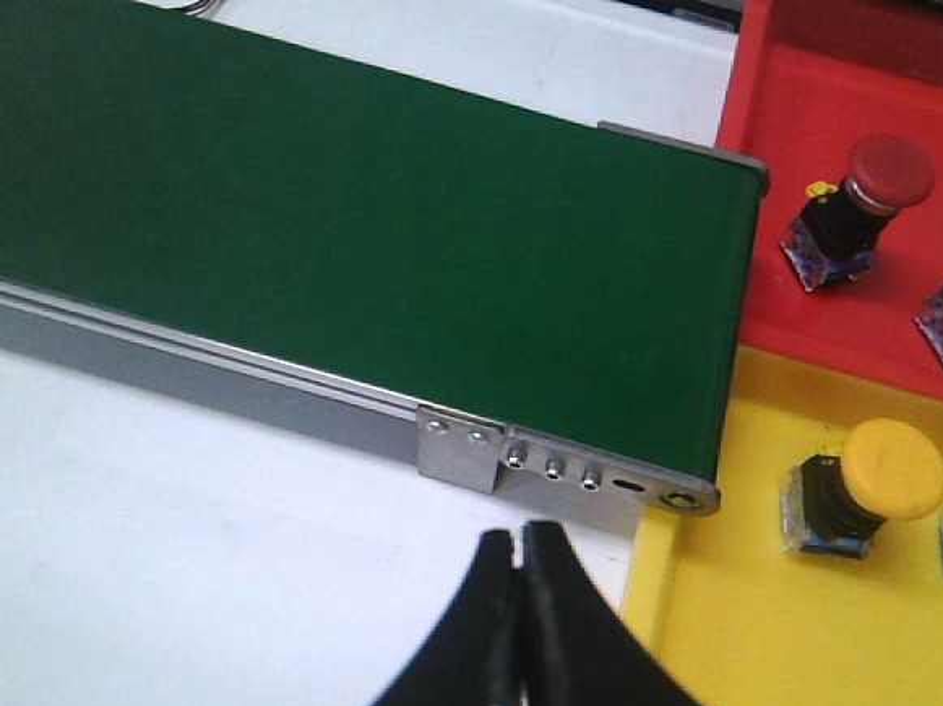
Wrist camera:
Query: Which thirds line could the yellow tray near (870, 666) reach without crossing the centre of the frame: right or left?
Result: right
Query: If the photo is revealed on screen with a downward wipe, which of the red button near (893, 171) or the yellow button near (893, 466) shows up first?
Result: the red button
